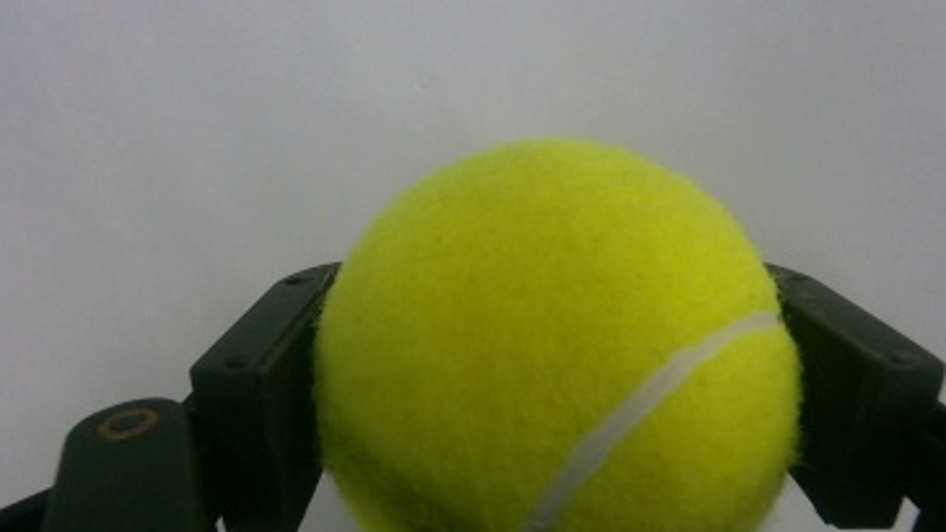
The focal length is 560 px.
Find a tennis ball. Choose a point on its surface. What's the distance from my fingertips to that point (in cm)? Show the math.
Where the fingertips would meet: pixel (543, 354), depth ≈ 11.2 cm
Tennis ball: pixel (555, 367), depth ≈ 6.4 cm
Ahead = object depth − fingertip depth = 6.4 − 11.2 = -4.8 cm
Right of the fingertips ≈ -0.2 cm
Down from the fingertips ≈ -0.2 cm
Straight-line distance = √(ahead² + right² + down²) = √((-4.8)² + (-0.2)² + (-0.2)²) = 4.8 cm
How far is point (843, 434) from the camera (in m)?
0.077
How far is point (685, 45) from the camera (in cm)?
13.2
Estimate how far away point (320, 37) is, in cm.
13.5
